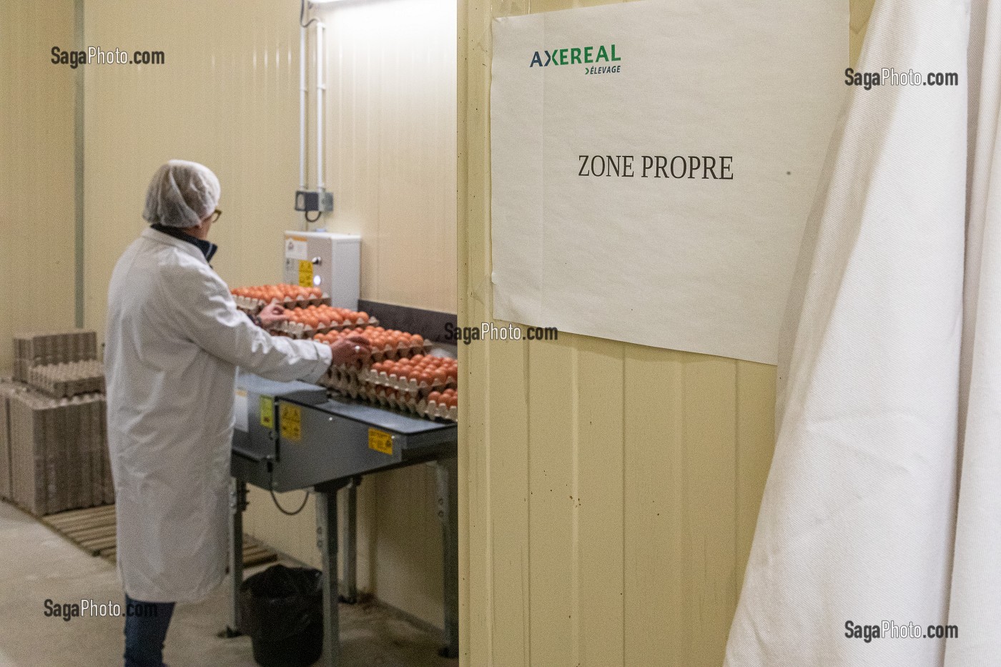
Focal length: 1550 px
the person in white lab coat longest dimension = 1.60 metres.
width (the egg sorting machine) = 1.14 metres.
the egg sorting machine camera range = 4.87 metres.
